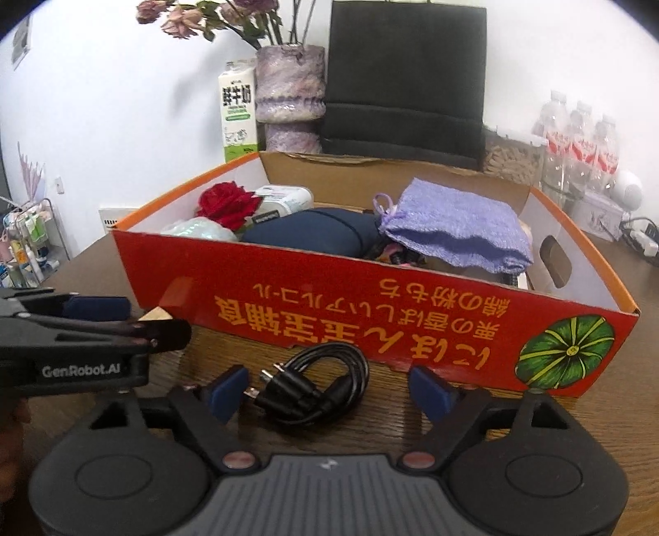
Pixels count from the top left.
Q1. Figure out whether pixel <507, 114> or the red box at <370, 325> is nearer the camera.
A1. The red box at <370, 325>.

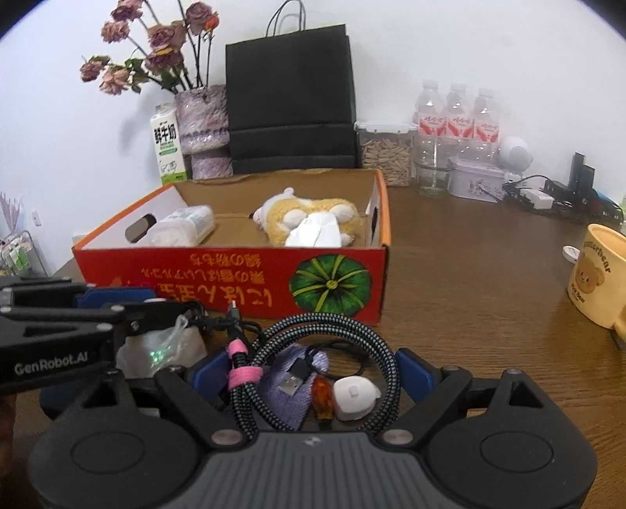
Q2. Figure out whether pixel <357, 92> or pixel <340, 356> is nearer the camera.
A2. Pixel <340, 356>.

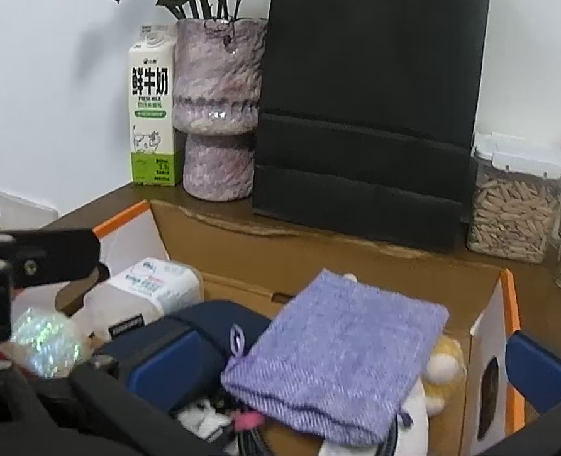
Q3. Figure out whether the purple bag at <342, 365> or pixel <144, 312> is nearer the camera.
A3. The purple bag at <342, 365>.

